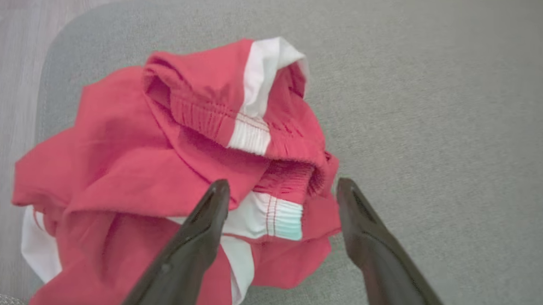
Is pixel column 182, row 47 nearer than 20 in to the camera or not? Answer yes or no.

yes

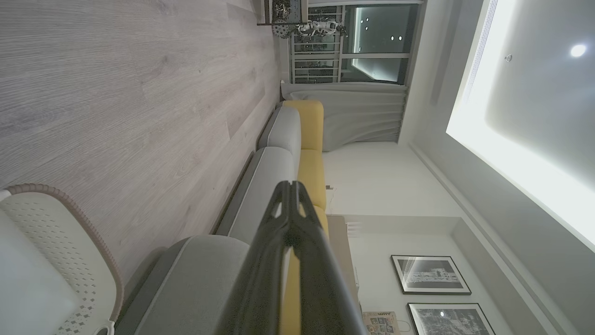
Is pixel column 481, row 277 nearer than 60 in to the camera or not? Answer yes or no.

no

